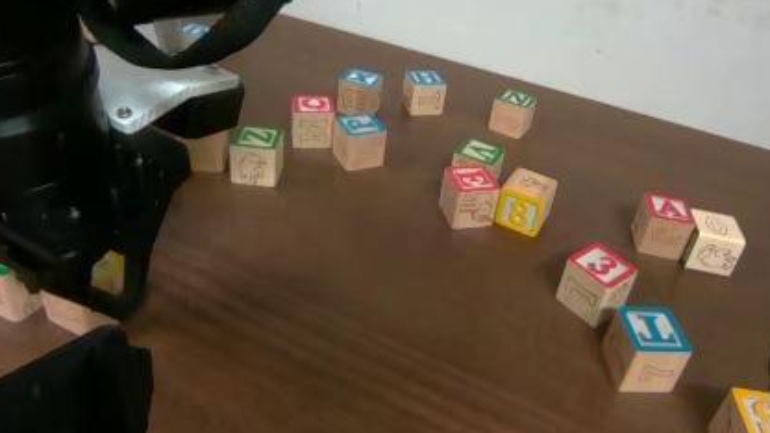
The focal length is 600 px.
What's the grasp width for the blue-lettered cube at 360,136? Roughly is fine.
4cm

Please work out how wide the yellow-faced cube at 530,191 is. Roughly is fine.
3cm

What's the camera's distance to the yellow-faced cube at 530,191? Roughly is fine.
40cm

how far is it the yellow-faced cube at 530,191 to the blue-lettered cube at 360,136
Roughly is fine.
13cm

